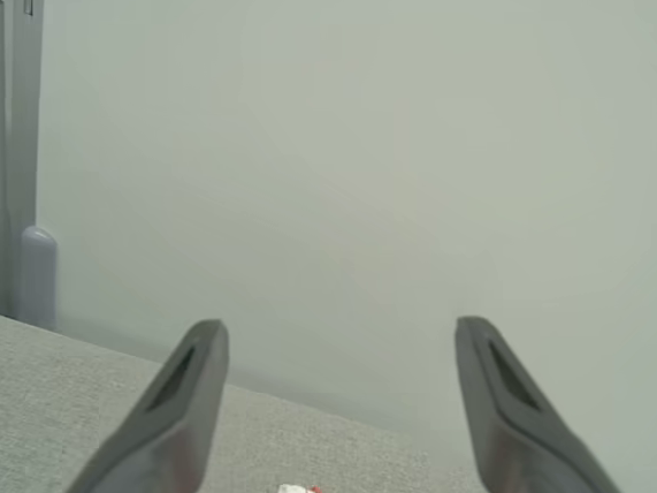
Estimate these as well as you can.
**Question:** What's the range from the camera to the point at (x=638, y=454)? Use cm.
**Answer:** around 77.0 centimeters

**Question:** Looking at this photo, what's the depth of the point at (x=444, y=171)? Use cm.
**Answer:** around 58.4 centimeters

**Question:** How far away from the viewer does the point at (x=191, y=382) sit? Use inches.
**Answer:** around 3.5 inches

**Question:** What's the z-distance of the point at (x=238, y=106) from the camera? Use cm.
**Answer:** around 56.0 centimeters

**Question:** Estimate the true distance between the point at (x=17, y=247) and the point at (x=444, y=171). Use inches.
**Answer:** around 19.1 inches

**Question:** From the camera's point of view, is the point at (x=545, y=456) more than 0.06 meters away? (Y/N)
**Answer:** Y

